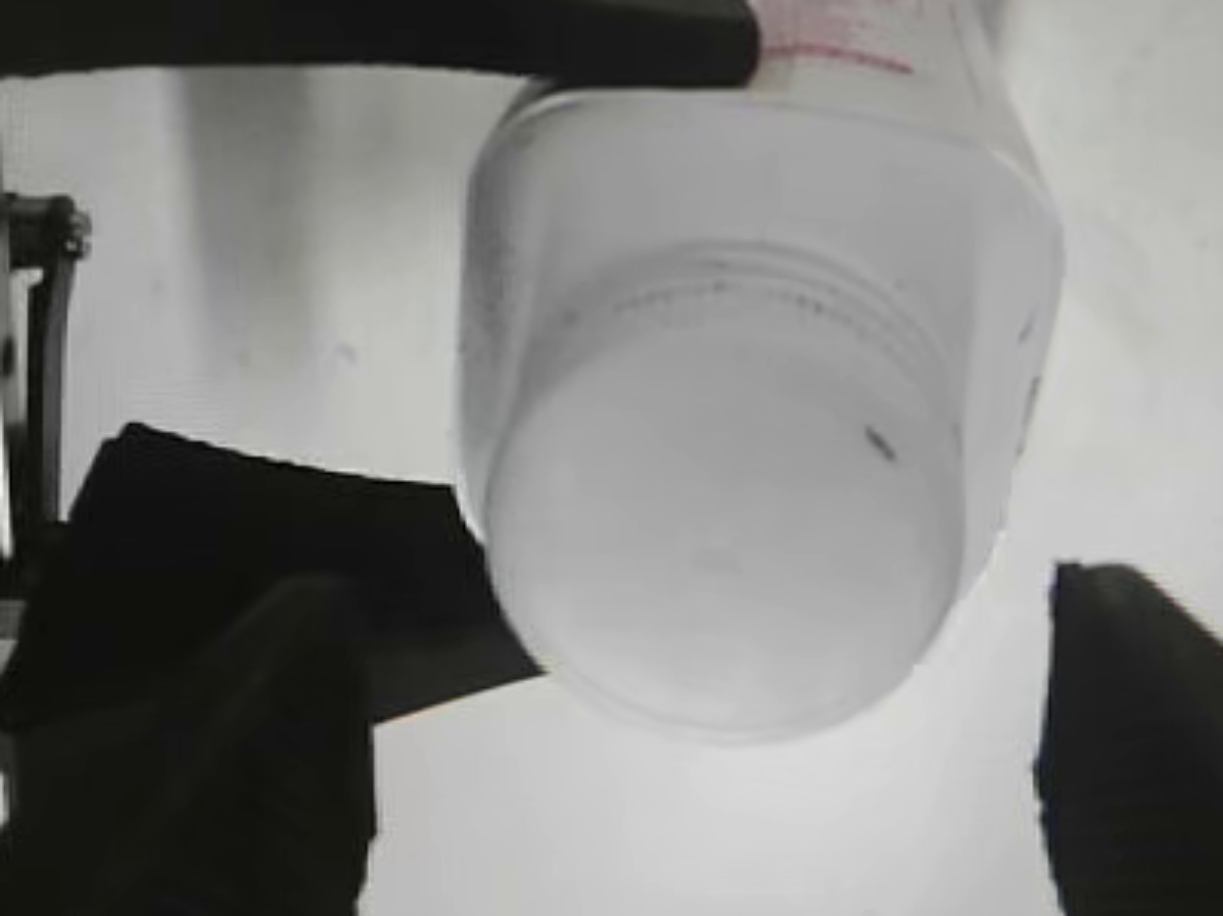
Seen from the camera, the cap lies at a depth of 119 mm.
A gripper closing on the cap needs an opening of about 38 mm.
